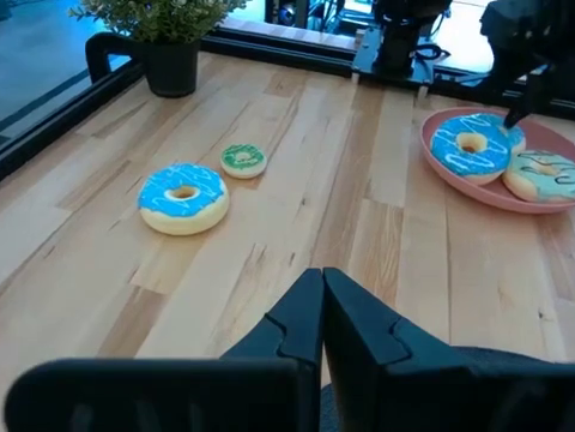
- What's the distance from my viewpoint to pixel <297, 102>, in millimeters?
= 581
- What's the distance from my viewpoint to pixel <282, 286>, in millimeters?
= 334
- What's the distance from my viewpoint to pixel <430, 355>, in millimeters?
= 60
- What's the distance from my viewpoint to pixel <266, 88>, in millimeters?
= 607
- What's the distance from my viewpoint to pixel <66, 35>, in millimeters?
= 3023
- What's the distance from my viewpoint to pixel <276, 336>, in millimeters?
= 67
